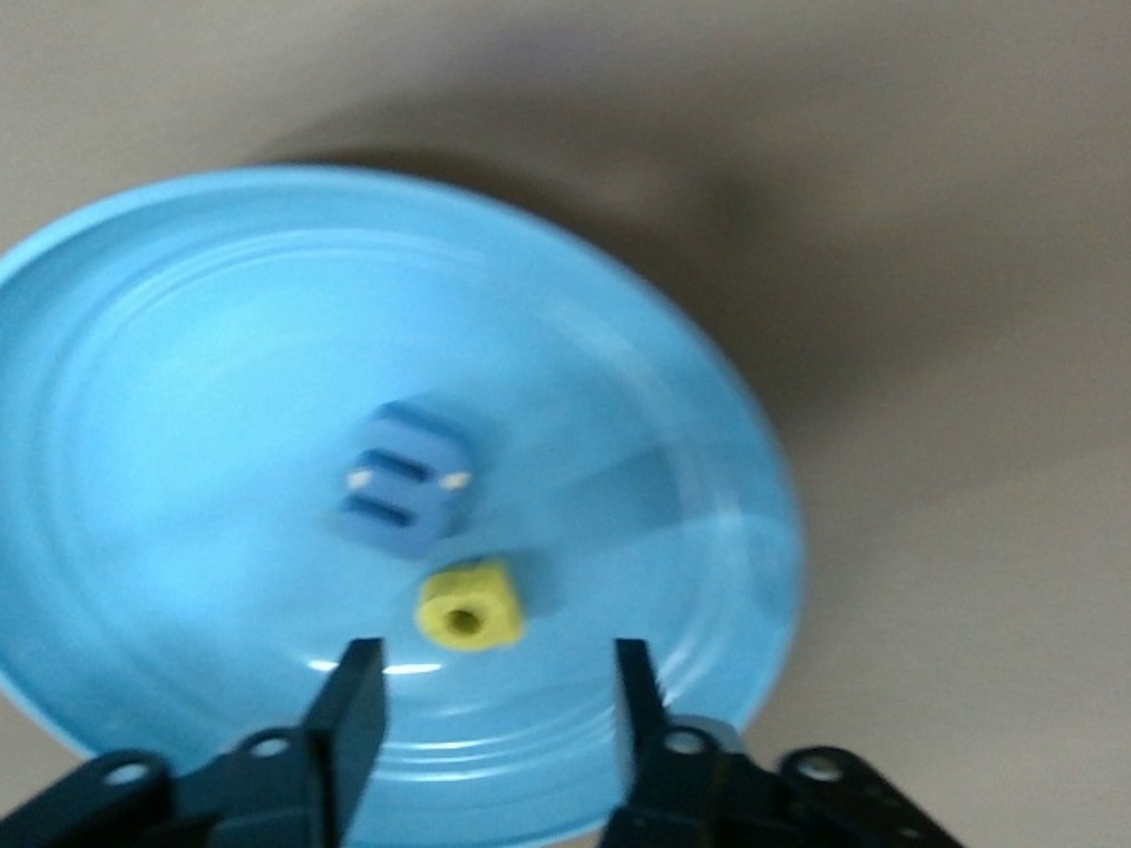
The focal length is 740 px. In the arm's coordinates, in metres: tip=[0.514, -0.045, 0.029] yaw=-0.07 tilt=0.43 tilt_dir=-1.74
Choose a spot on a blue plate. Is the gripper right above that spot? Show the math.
Blue plate: pixel (157, 383)
Going straight down, the gripper lands at: (505, 607)
Gap right in the picture ~ -0.076 m
Gap up in the picture ~ 0.058 m
Picture right, in the arm's axes = (cos(yaw), sin(yaw)) = (cos(-0.07), sin(-0.07)) = (0.998, -0.070)
Picture up, in the arm's axes = (-sin(yaw), cos(yaw)) = (0.070, 0.998)
Move = gap right * picture right + gap up * picture up = -0.076 * (0.998, -0.070) + 0.058 * (0.070, 0.998) = (-0.072, 0.063) m
New position = tip + move = (0.514, -0.045) + (-0.072, 0.063) = (0.442, 0.018) m
Length of the move = sqrt((-0.072)**2 + 0.063**2) = 0.096 m
Lined up (within 0.02 m)? 0.096 >= 0.02, so no
